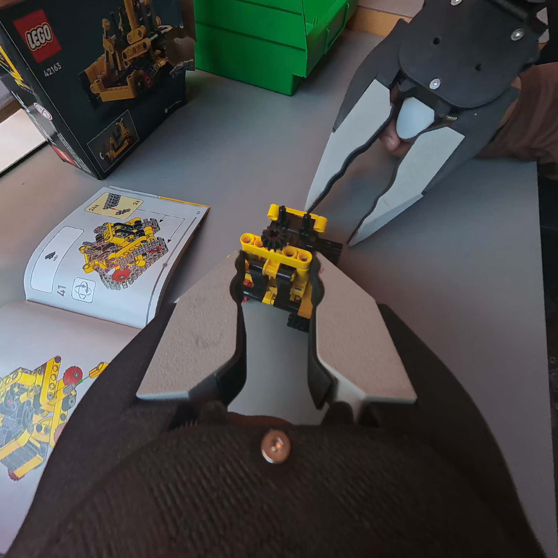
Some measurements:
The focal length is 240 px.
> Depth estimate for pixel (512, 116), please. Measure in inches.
approximately 8.6 in
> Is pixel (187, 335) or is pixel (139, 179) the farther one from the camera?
pixel (139, 179)
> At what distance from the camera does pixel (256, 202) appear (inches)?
approximately 9.0 in
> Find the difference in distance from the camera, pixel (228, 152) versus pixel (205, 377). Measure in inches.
approximately 7.4 in
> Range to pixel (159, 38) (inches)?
approximately 8.4 in
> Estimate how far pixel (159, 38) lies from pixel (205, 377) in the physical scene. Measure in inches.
approximately 11.5 in
